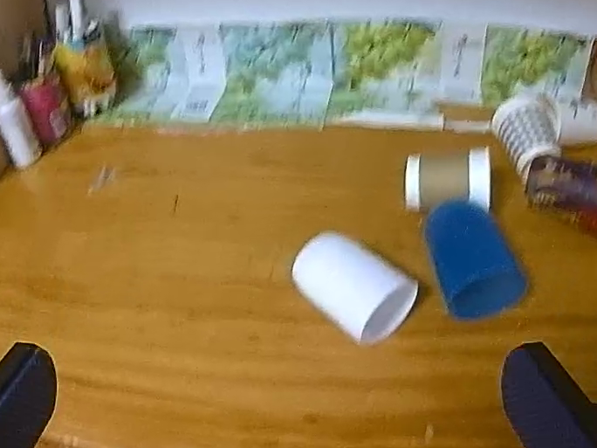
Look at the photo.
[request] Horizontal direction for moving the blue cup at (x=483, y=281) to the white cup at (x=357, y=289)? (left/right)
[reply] Left.
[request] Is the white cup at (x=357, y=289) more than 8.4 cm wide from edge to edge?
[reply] No.
